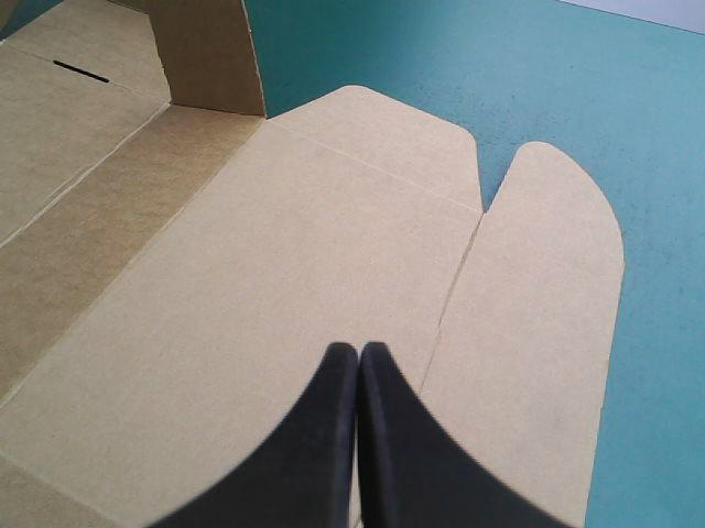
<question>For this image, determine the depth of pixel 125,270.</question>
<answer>30.9 cm.</answer>
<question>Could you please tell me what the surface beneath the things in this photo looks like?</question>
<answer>It is a plain, flat blue-green surface.</answer>
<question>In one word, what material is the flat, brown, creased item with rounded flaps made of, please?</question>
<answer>Cardboard</answer>
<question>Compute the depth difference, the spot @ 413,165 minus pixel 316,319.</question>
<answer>10.6 cm.</answer>
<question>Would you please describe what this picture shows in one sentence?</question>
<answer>An unfolded brown cardboard box with creases and rounded flaps lies on a blue-green surface, with the dark jaws of a gripper at the bottom of the view.</answer>
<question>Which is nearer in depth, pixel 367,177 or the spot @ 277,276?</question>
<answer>The spot @ 277,276.</answer>
